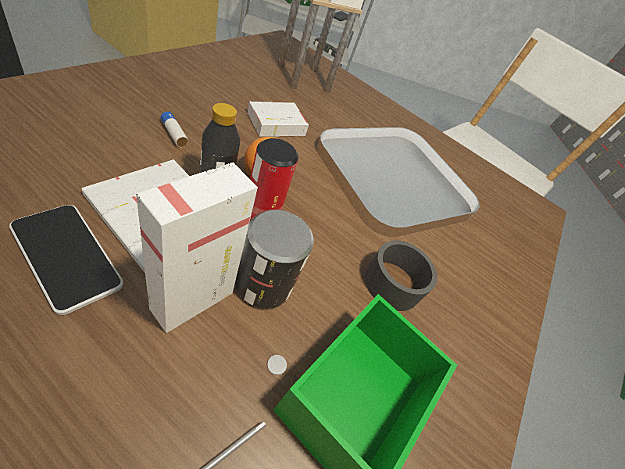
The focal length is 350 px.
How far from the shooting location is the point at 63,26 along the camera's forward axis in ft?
6.226

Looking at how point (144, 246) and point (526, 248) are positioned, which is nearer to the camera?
point (144, 246)

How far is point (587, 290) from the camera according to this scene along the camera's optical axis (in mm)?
1766

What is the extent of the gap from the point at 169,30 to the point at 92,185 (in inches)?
66.57

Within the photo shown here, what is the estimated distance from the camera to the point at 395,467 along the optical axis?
0.296 meters

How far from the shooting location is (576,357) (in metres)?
1.452

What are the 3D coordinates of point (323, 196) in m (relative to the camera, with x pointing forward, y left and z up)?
(0.603, -0.018, 0.066)

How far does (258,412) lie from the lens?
0.359 m

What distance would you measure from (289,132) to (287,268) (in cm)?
39.3

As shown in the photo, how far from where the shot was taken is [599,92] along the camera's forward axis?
1.187 meters

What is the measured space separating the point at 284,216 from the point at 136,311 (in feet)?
0.644

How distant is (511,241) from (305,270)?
443 mm

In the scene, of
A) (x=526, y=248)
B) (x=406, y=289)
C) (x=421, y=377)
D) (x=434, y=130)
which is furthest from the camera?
(x=434, y=130)

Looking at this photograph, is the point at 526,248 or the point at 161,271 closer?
the point at 161,271

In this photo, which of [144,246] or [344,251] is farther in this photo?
[344,251]

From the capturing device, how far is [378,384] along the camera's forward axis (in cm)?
41.2

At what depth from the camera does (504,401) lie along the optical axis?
451 millimetres

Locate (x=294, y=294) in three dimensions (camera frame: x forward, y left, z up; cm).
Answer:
(46.1, 2.4, -7.9)

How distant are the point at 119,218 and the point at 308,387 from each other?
0.313 metres

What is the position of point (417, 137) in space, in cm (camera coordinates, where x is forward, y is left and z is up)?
(79.9, -24.2, 22.4)

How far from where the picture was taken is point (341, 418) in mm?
376

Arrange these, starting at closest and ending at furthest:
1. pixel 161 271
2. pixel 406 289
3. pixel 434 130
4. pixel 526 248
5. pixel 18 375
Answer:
pixel 161 271 < pixel 18 375 < pixel 406 289 < pixel 526 248 < pixel 434 130

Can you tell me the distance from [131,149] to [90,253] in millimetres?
207
